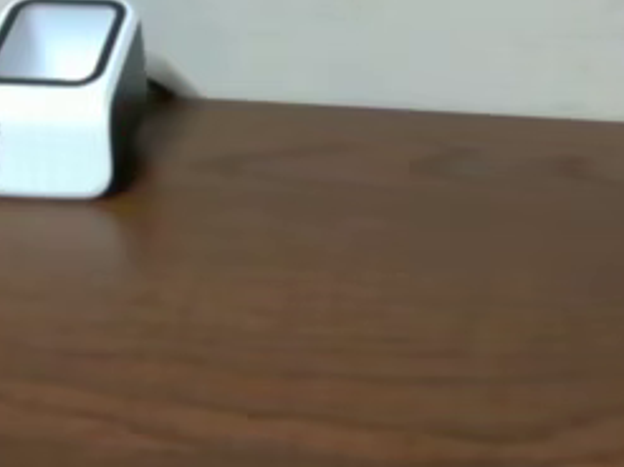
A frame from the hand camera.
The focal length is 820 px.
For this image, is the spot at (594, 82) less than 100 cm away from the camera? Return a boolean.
true
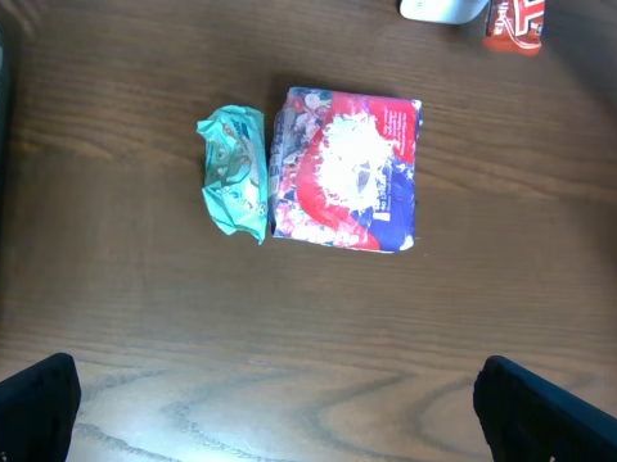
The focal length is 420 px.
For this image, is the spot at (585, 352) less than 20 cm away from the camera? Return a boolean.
false
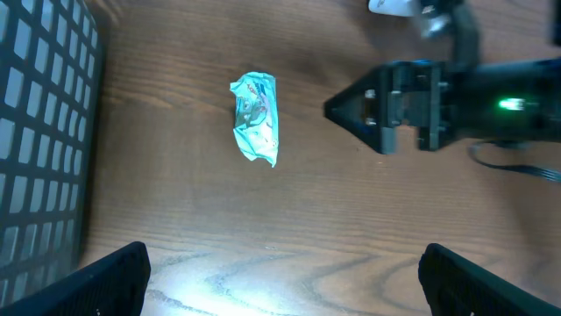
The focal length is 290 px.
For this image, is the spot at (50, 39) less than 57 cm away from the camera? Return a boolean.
true
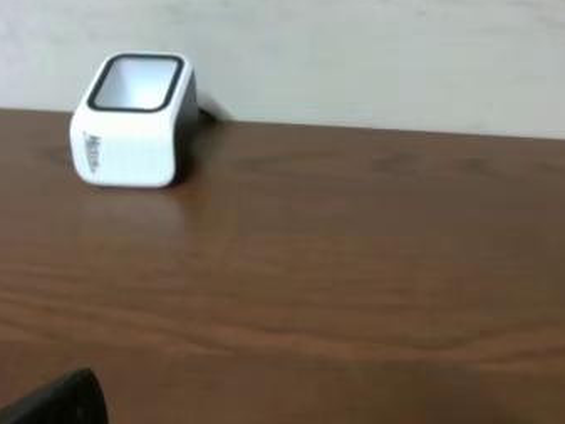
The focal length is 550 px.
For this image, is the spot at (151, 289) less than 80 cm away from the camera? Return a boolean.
true
